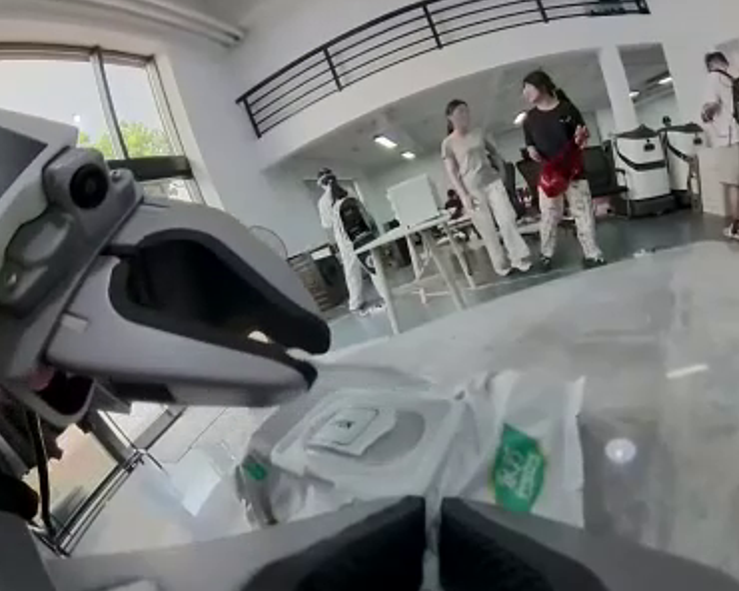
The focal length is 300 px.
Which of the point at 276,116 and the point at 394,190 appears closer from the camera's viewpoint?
the point at 394,190

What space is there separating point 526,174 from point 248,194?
382.4cm

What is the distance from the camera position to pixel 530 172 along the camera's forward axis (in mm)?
3309

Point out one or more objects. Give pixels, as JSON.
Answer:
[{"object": "white lid", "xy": [364, 426]}]

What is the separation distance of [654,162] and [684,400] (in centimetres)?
436.7

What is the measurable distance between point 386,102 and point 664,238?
3851 mm

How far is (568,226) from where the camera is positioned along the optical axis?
139.30 inches

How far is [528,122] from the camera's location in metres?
2.15

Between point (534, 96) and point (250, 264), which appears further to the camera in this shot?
point (534, 96)

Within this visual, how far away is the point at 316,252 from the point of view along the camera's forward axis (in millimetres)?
4404

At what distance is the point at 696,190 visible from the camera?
7.577 ft

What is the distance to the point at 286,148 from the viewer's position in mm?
4658

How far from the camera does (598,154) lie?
10.084 ft

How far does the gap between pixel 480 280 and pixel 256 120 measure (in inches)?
175.99

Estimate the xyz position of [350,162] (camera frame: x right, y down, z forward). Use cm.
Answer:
(-46.1, -284.4, 643.9)

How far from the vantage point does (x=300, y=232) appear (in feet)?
17.78

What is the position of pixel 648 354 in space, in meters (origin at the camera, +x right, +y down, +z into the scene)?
(0.186, 0.033, 0.146)

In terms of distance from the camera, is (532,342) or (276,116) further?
(276,116)
